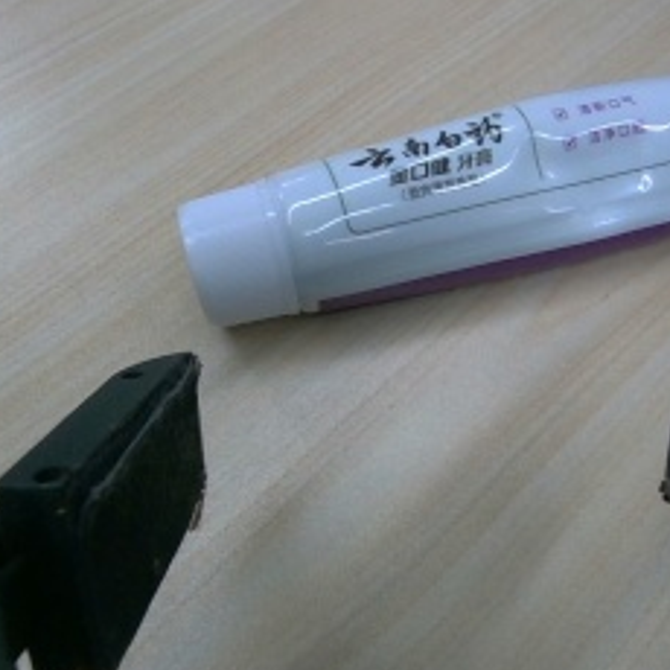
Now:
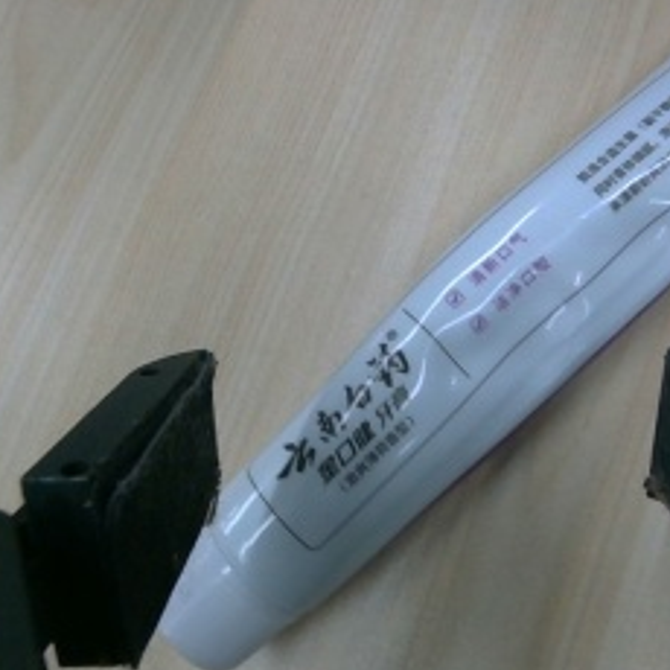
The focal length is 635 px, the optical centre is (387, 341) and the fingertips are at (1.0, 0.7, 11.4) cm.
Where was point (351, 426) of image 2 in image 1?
[433, 155]
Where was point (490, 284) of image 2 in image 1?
[593, 120]
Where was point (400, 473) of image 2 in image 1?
[456, 214]
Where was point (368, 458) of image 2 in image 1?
[435, 185]
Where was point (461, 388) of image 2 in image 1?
[532, 183]
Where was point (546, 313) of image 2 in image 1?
[623, 169]
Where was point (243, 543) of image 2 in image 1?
[297, 200]
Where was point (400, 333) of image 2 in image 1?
[505, 118]
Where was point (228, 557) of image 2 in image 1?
[277, 207]
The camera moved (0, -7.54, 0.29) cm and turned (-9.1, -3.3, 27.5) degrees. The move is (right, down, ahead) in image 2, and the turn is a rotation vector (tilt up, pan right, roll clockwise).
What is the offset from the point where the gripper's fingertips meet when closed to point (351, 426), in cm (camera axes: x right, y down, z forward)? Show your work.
Same point in image 1: (433, 155)
Lens distortion: small
Without the rotation = (433, 155) rotated by (9.1, 3.3, -27.5) degrees = (351, 33)
Disparity in y = 33 - 426 = -393 px
Pixels from centre = 33 - 341 = -308 px
Depth = (focal length * move down - pixels from centre * move ahead) / disparity = (635 * (-7.54) - (-308) * 0.29) / (-393) = (-4787.9 - (-89.32)) / (-393) = -4698.58 / (-393) = 12.0 cm
Right of the camera = (x - centre x) * depth / focal length = (351 - 387) * 12.0 / 635 = -0.7 cm
Down from the camera = (y - centre y) * depth / focal length = (426 - 341) * 12.0 / 635 = 1.6 cm
From the fingertips = (right, down, depth) - fingertips = (-0.7, 1.6, 12.0) - (1.0, 0.7, 11.4) = (-1.7, 0.9, 0.6) cm
Between the fingers? maybe
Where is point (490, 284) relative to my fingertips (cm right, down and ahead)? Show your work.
Same point in image 1: (593, 120)
Lens distortion: small
Without the rotation = (593, 120) rotated by (9.1, 3.3, -27.5) degrees = (487, -91)
Disparity in y = -91 - 284 = -375 px
Pixels from centre = -91 - 341 = -432 px
Depth = (focal length * move down - pixels from centre * move ahead) / disparity = (635 * (-7.54) - (-432) * 0.29) / (-375) = (-4787.9 - (-125.28)) / (-375) = -4662.62 / (-375) = 12.4 cm
Right of the camera = (x - centre x) * depth / focal length = (490 - 387) * 12.4 / 635 = 2.0 cm
Down from the camera = (y - centre y) * depth / focal length = (284 - 341) * 12.4 / 635 = -1.1 cm
From the fingertips = (right, down, depth) - fingertips = (2.0, -1.1, 12.4) - (1.0, 0.7, 11.4) = (1.0, -1.8, 1.0) cm
Between the fingers? no
